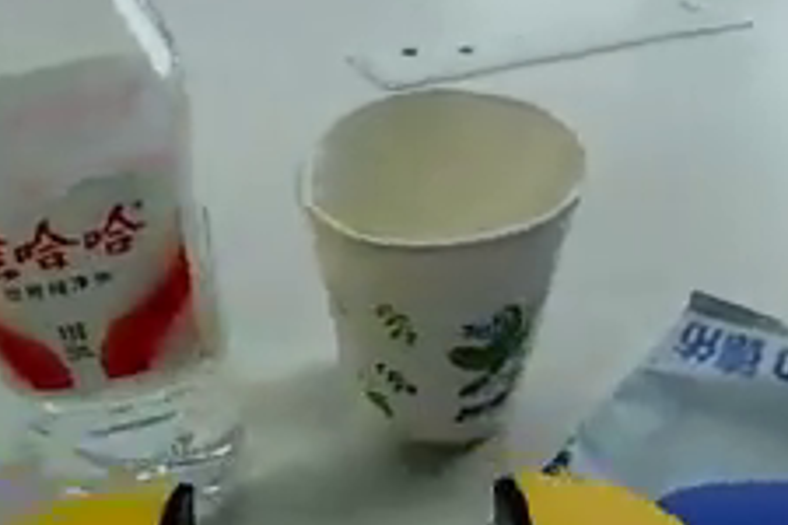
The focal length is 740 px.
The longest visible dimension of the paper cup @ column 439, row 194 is 8.8 centimetres.
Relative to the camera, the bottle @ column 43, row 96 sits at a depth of 11.4 centimetres.
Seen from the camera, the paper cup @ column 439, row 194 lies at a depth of 20.5 centimetres.
